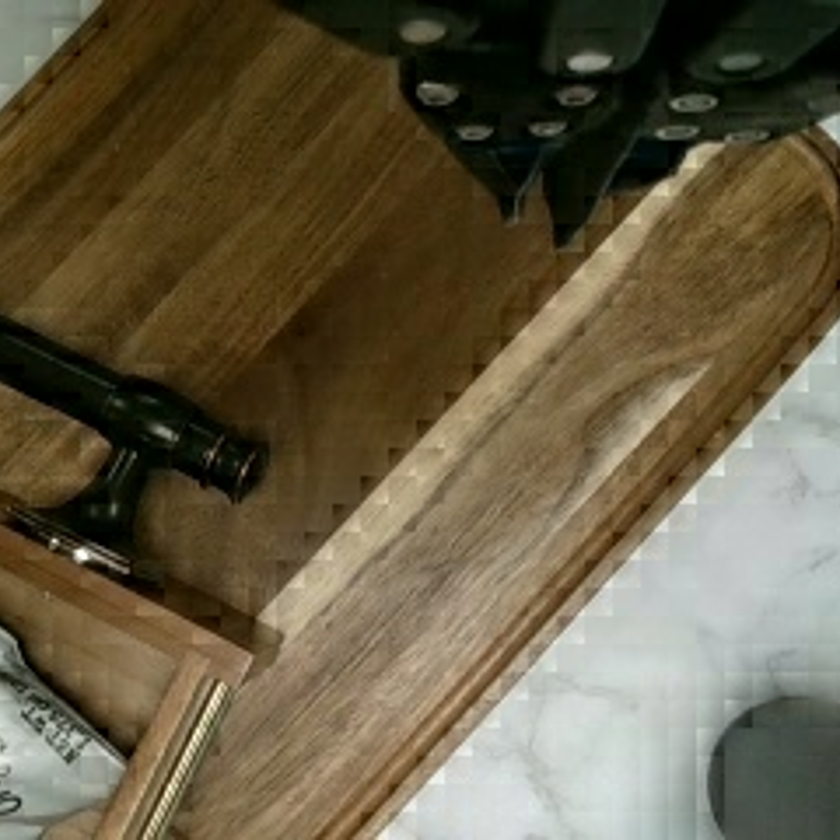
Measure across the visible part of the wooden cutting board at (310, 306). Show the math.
Actual size ≈ 31.1 cm
Opposite edges: (45, 66), (605, 575)
Size in pixels = √((605 - 45)² + (575 - 66)²) = 757 px
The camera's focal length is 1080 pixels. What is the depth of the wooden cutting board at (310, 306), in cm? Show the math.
Distance from the camera = focal length × actual size / size in pixels = 1080 × 31.1 / 757 = 44.4 cm
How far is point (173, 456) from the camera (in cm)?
36.4
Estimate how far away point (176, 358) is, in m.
0.43
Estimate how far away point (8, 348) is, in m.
0.38
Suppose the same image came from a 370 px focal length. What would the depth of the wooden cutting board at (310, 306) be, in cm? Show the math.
Distance from the camera = focal length × actual size / size in pixels = 370 × 31.1 / 757 = 15.2 cm
